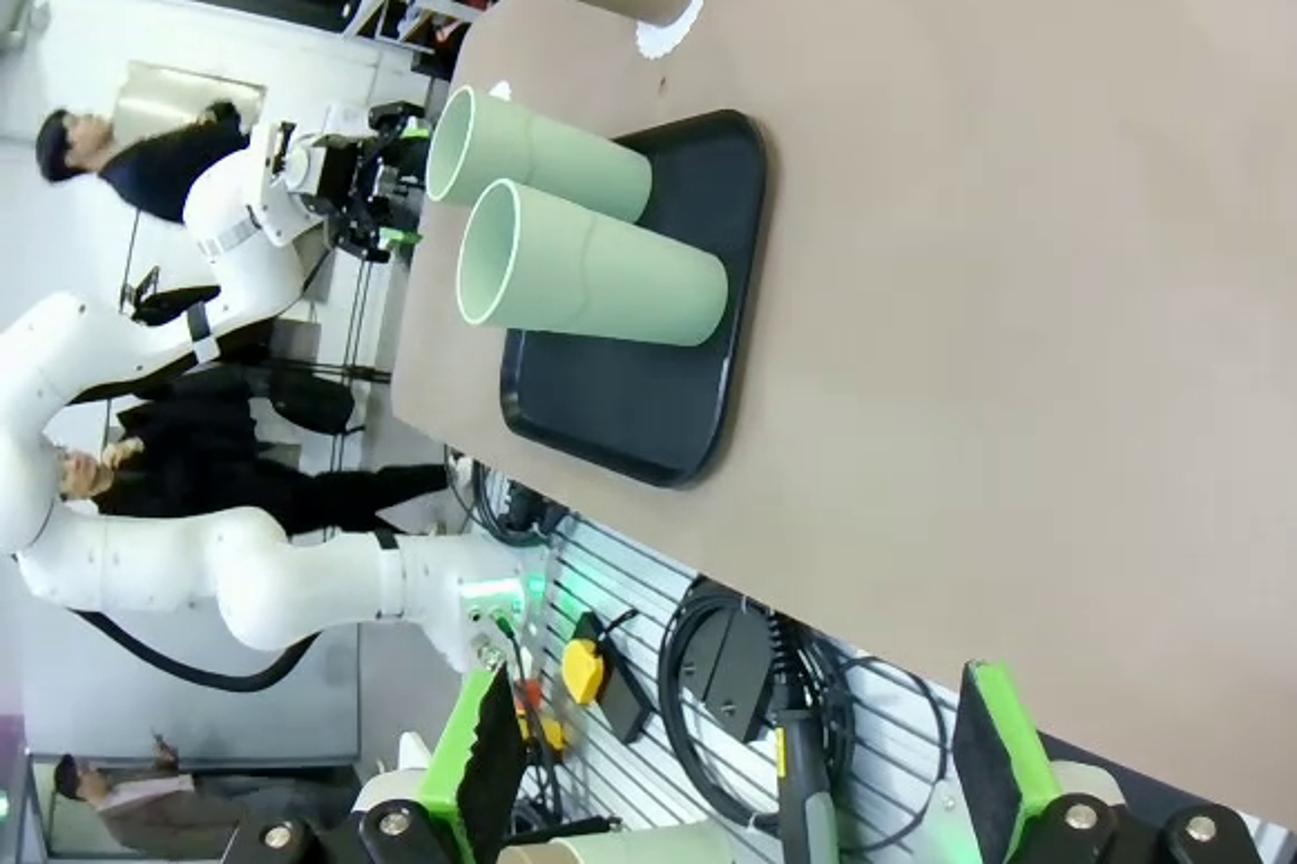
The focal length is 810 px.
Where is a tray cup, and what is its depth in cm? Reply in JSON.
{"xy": [548, 266], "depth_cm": 43.4}
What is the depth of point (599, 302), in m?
0.469
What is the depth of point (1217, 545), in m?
0.282
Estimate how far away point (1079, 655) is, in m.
0.326
